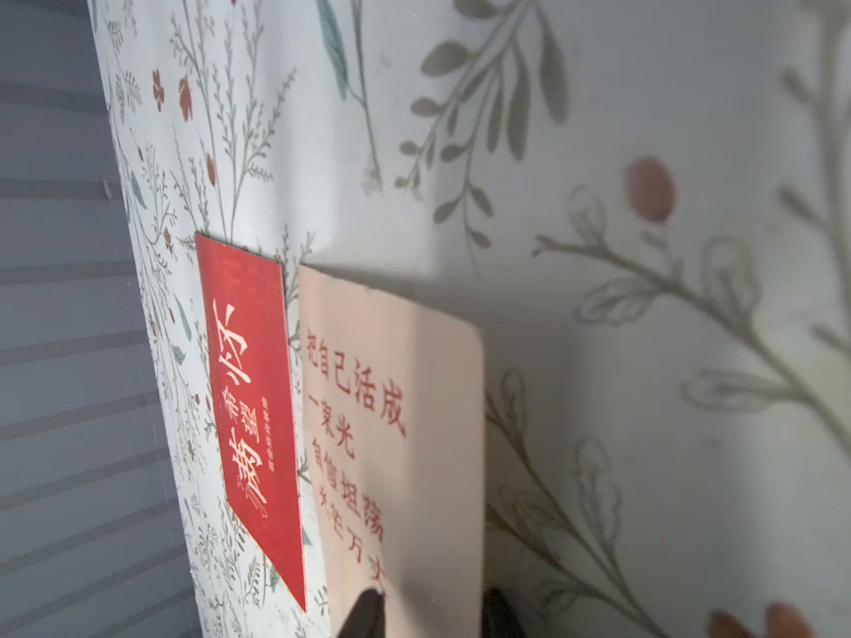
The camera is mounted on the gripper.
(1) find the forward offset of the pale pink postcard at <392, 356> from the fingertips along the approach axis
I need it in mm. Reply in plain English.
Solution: Ignoring sideways offset, the pale pink postcard at <392, 356> is ahead of the fingertips along the gripper's axis by 23 mm.
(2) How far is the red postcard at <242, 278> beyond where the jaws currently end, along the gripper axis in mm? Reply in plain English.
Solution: The red postcard at <242, 278> lies ahead of the gripper tips, along the gripper axis, by 96 mm.
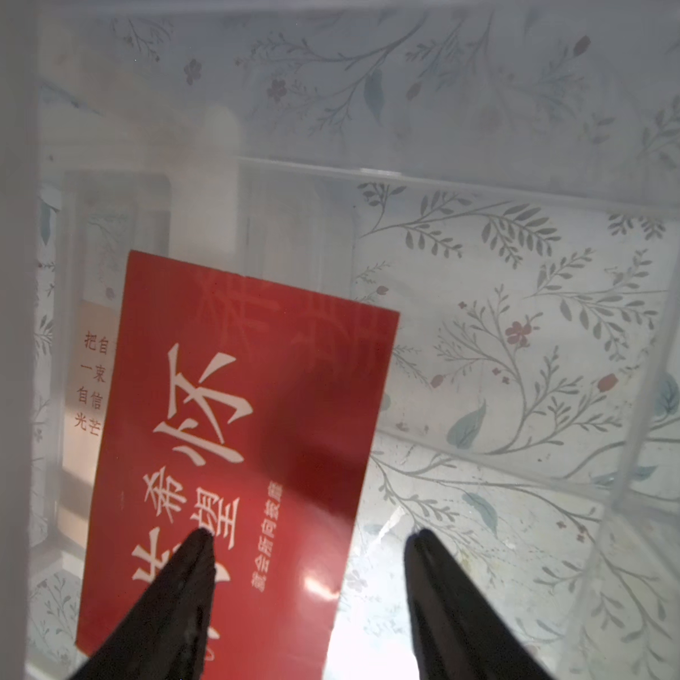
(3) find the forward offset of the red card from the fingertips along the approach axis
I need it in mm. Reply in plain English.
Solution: Ignoring sideways offset, the red card is ahead of the fingertips along the gripper's axis by 29 mm.
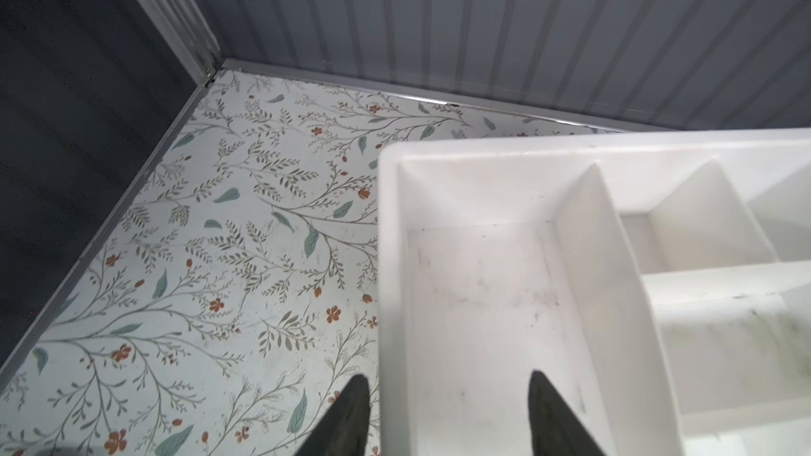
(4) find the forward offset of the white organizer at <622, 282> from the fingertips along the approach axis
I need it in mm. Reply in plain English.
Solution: Ignoring sideways offset, the white organizer is ahead of the fingertips along the gripper's axis by 43 mm.
